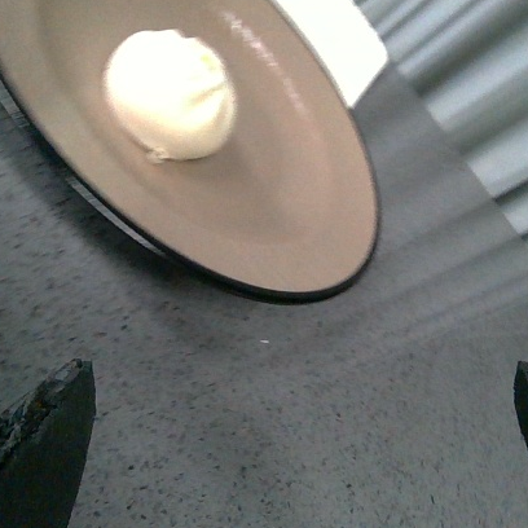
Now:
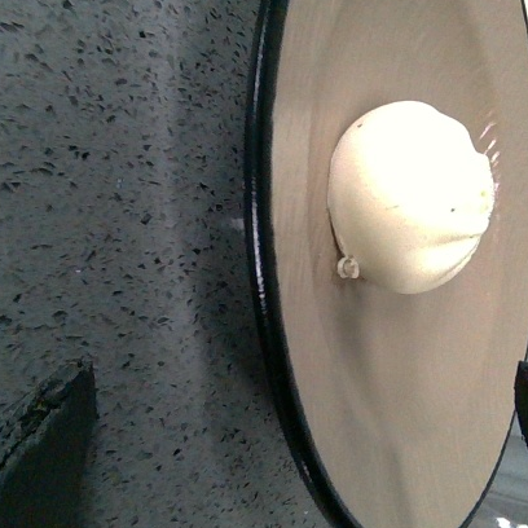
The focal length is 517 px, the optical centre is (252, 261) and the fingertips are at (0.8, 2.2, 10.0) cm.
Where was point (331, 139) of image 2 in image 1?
[97, 91]
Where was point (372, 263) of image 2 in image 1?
[171, 143]
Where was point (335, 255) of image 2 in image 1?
[144, 153]
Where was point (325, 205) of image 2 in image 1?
[117, 129]
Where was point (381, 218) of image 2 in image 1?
[152, 111]
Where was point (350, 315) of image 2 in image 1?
[190, 188]
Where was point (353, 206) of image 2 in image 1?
[135, 116]
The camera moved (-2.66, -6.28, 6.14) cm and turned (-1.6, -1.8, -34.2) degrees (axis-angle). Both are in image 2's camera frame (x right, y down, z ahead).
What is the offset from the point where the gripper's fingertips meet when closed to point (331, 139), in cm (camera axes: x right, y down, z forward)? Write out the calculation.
In image 1: (97, 91)
Lens distortion: small
With the camera's turn undone = (97, 91) rotated by (1.6, 1.8, 34.2) degrees = (239, 23)
Disparity in y = 23 - 139 = -116 px
Pixels from centre = 23 - 261 = -238 px
Depth = (focal length * move down - pixels from centre * move ahead) / disparity = (517 * (-6.28) - (-238) * 6.14) / (-116) = (-3246.76 - (-1461.32)) / (-116) = -1785.44 / (-116) = 15.4 cm
Right of the camera = (x - centre x) * depth / focal length = (331 - 252) * 15.4 / 517 = 2.4 cm
Down from the camera = (y - centre y) * depth / focal length = (139 - 261) * 15.4 / 517 = -3.6 cm
Offset = (right, down, depth) - fingertips = (2.4, -3.6, 15.4) - (0.8, 2.2, 10.0) = (1.6, -5.8, 5.4) cm
Between the fingers? no
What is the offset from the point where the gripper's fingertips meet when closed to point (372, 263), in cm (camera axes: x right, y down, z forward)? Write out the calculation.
In image 1: (171, 143)
Lens distortion: small
With the camera's turn undone = (171, 143) rotated by (1.6, 1.8, 34.2) degrees = (271, 108)
Disparity in y = 108 - 263 = -155 px
Pixels from centre = 108 - 261 = -153 px
Depth = (focal length * move down - pixels from centre * move ahead) / disparity = (517 * (-6.28) - (-153) * 6.14) / (-155) = (-3246.76 - (-939.42)) / (-155) = -2307.34 / (-155) = 14.9 cm
Right of the camera = (x - centre x) * depth / focal length = (372 - 252) * 14.9 / 517 = 3.5 cm
Down from the camera = (y - centre y) * depth / focal length = (263 - 261) * 14.9 / 517 = 0.1 cm
Offset = (right, down, depth) - fingertips = (3.5, 0.1, 14.9) - (0.8, 2.2, 10.0) = (2.7, -2.1, 4.9) cm
Between the fingers? no
